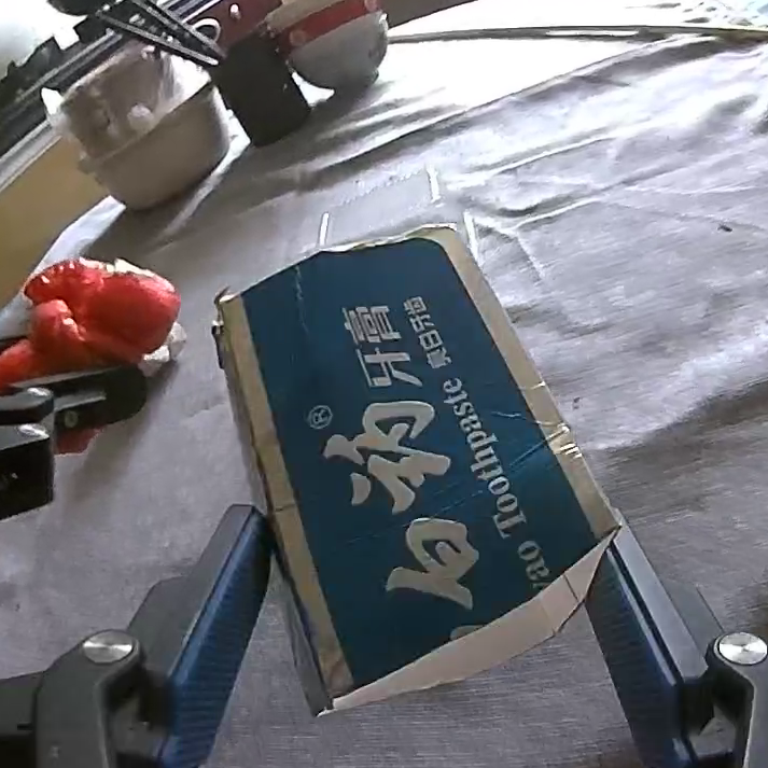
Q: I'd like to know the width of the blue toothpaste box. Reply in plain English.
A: I'd put it at 56 millimetres.
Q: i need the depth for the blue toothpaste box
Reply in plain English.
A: The blue toothpaste box sits about 115 millimetres away.
